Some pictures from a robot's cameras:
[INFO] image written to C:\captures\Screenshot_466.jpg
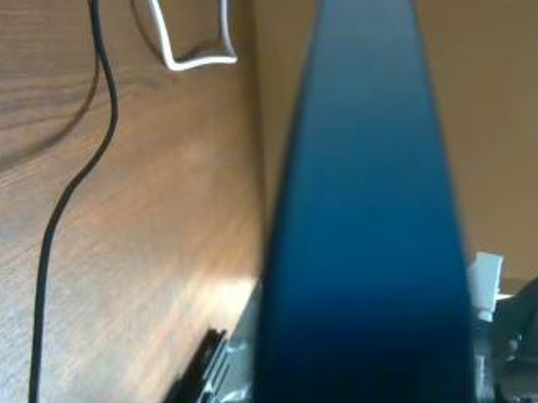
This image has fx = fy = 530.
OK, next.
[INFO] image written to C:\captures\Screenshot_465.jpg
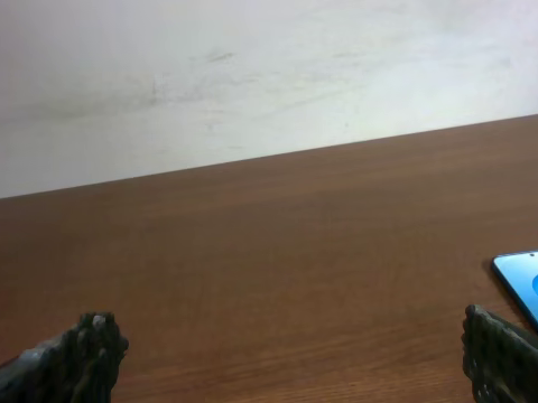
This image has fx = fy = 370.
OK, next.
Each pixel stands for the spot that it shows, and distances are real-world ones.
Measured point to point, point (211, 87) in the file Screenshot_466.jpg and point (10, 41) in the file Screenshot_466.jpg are 357 mm apart.
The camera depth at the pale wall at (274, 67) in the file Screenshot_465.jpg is 556 mm.
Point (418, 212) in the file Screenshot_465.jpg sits 413 mm from the camera.
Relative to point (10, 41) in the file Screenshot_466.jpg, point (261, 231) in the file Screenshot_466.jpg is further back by 619 mm.
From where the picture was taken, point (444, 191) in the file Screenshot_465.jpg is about 441 mm away.
